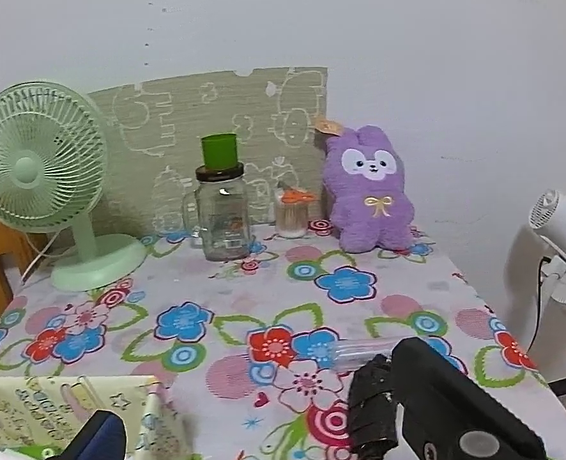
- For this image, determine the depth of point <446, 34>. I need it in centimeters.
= 63.1
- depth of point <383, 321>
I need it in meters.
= 0.446
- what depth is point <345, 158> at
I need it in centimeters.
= 63.4
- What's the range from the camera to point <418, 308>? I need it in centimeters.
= 46.7
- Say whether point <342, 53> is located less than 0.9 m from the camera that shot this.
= Yes.
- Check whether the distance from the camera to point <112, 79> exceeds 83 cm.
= No.
